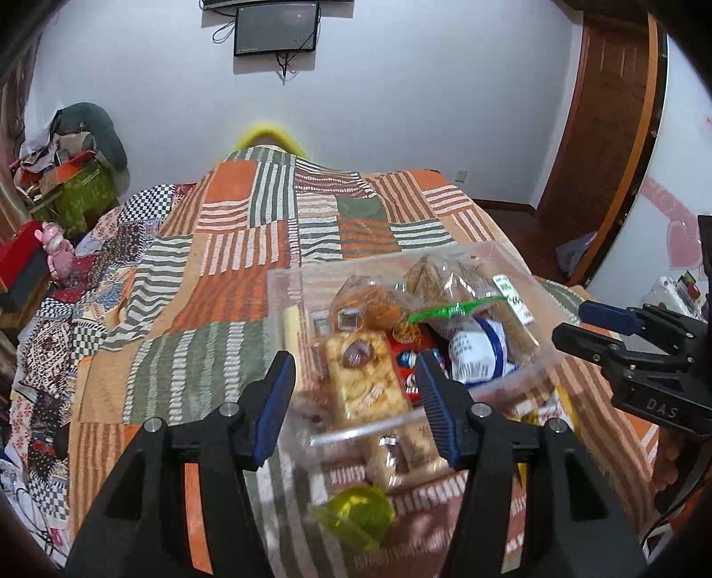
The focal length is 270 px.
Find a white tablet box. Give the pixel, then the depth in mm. I can't see the white tablet box here.
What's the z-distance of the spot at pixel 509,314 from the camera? Depth: 224mm.
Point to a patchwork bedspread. 213,248
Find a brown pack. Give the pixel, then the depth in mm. 400,458, 142mm
